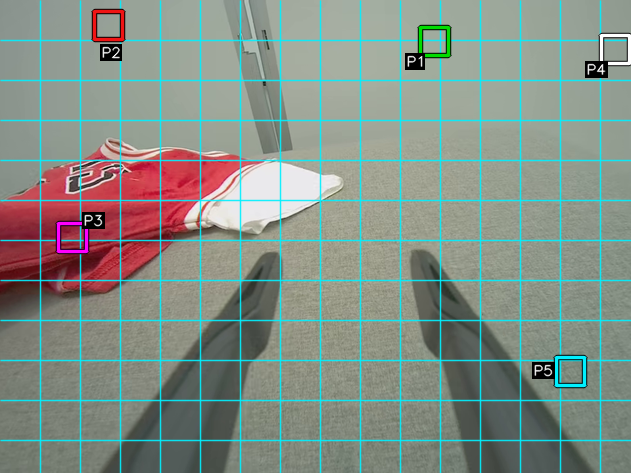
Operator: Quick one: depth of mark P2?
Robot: 59.0 centimetres.
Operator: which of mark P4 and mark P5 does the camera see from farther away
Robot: The more distant is mark P4.
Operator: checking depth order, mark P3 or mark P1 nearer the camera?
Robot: Mark P3 is closest.
